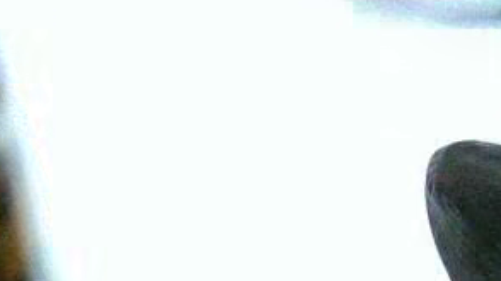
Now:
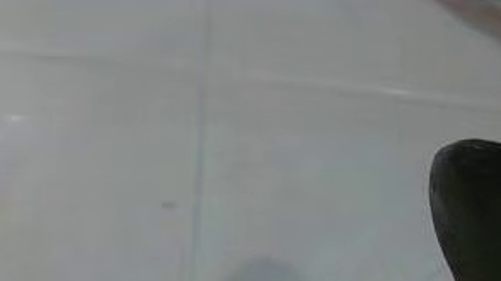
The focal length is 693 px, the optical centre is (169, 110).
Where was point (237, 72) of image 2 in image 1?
out of view
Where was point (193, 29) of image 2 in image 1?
out of view
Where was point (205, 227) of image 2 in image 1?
out of view
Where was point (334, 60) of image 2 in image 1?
out of view
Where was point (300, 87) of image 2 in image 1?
out of view
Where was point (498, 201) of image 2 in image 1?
on the gripper
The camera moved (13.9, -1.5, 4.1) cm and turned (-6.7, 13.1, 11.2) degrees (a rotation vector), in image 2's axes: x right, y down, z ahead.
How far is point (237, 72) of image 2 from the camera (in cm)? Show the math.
Match in image 1: out of view, so can't triangulate
Depth by eye: about 22.4 cm
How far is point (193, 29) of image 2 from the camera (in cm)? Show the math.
Match in image 1: out of view, so can't triangulate
Depth by eye: about 24.5 cm
